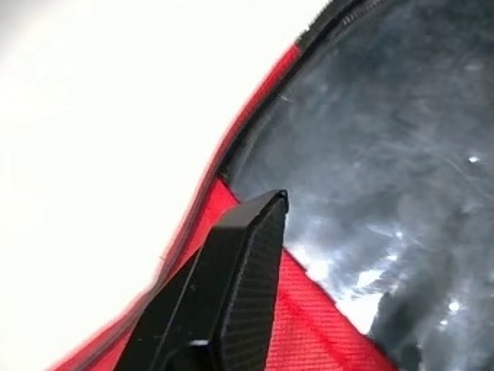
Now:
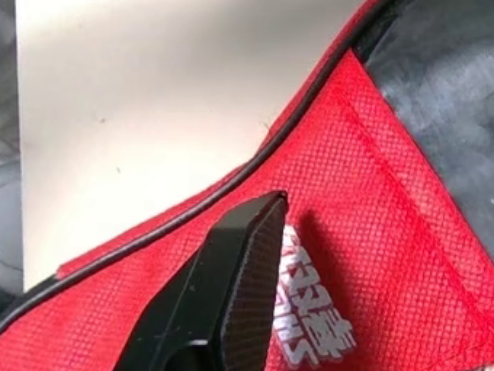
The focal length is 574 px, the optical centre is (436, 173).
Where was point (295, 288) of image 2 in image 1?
hidden
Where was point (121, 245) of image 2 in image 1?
[88, 355]
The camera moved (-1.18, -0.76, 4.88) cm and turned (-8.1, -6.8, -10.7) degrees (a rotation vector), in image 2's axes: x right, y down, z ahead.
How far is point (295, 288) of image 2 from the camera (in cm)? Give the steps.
In image 1: hidden, so can't triangulate
Depth ≈ 14.9 cm
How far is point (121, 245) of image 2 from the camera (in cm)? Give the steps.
In image 1: (88, 355)
Lens distortion: small
Corrected for the turn = (88, 355) rotated by (8.1, 6.8, 10.7) degrees = (165, 206)
Shift in x = 165 - 121 = 44 px
Pixels from centre = 165 - 436 = -271 px
Depth = (focal length × move right - pixels from centre × move ahead) / shift = (574 × (-1.18) - (-271) × 4.88) / 44 = (-677.32 - (-1322.48)) / 44 = 645.16 / 44 = 14.7 cm
